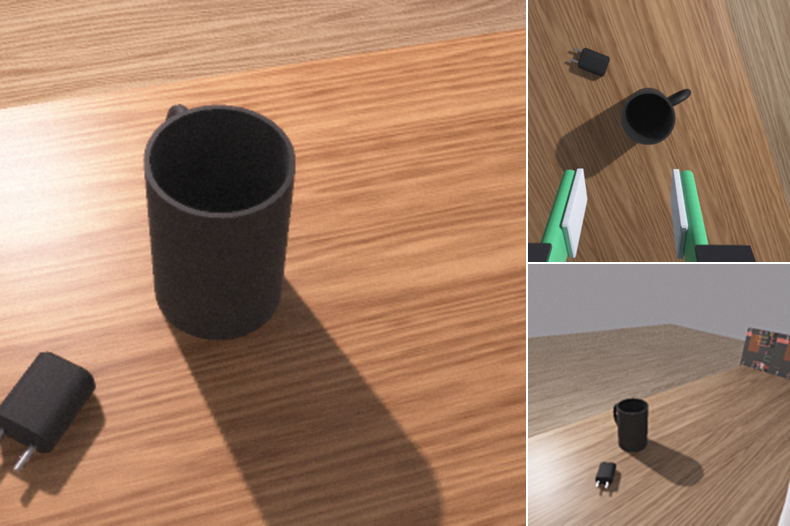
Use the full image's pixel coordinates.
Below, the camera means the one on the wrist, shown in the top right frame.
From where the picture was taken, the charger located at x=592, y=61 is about 0.485 meters away.
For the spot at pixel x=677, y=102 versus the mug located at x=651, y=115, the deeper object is the mug located at x=651, y=115.
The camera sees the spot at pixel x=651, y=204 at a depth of 0.559 meters.
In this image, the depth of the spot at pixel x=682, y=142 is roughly 0.539 meters.
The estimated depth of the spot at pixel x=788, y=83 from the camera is 1.242 meters.
